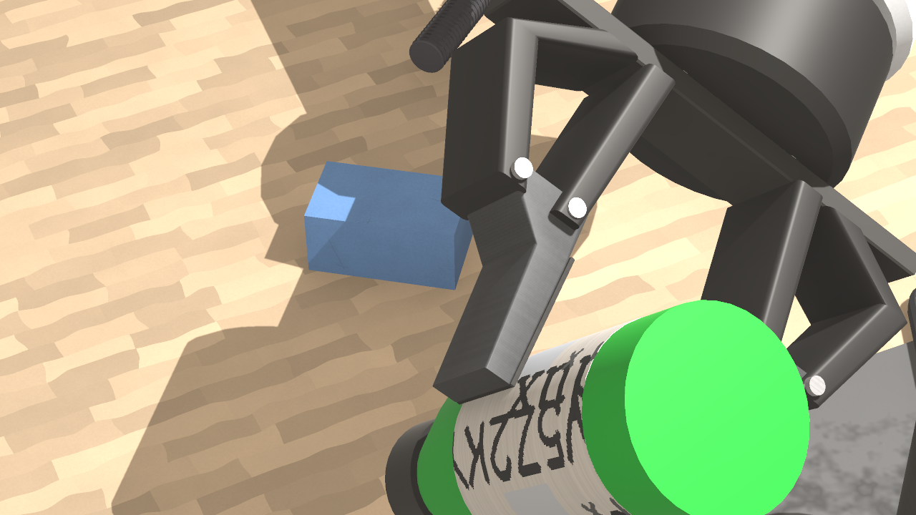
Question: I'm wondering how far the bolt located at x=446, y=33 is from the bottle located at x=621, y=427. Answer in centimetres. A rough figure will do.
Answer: 45 cm

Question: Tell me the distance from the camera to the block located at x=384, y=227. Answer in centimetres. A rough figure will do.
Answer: 71 cm

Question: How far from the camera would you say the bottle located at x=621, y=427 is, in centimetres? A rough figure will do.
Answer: 37 cm

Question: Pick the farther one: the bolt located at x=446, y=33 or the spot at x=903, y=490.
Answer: The bolt located at x=446, y=33

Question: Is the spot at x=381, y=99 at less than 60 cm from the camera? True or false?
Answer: False

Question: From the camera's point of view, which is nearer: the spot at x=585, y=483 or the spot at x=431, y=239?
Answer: The spot at x=585, y=483

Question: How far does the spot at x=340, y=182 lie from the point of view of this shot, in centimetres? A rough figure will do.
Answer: 73 cm

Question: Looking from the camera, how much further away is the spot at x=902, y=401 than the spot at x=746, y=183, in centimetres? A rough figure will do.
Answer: 21 cm

